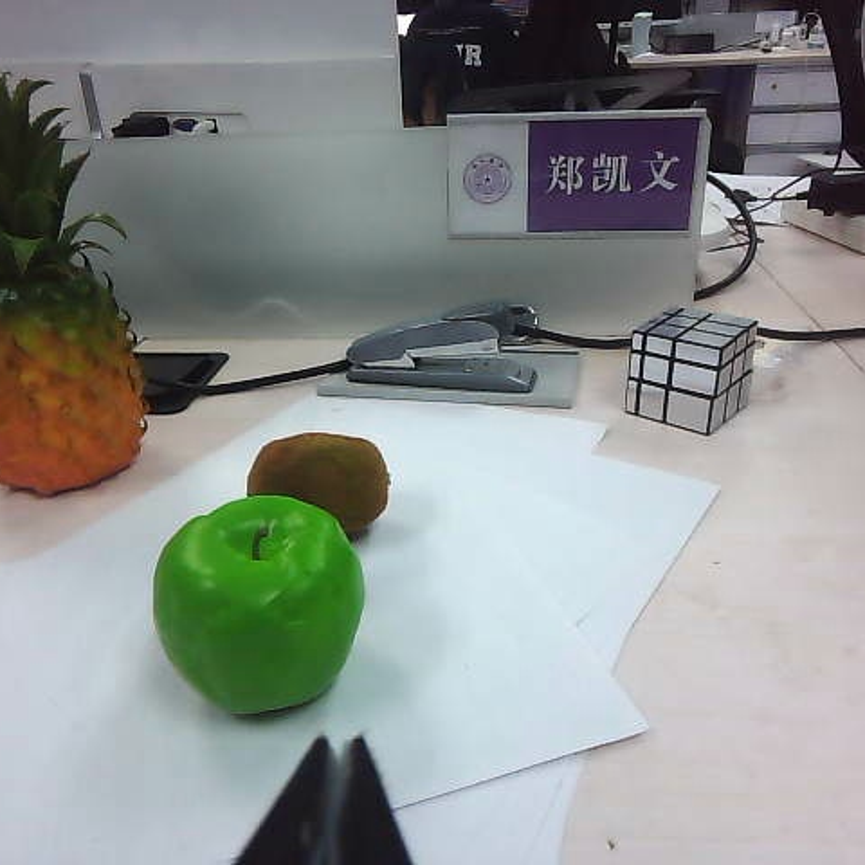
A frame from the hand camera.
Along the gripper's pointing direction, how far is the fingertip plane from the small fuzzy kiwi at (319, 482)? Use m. Roughly 0.257 meters.
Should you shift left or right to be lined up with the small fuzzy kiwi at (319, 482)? Left, as far as I can tell.
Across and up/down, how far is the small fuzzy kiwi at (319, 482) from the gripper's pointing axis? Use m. Move 0.041 meters to the left and 0.144 meters down.
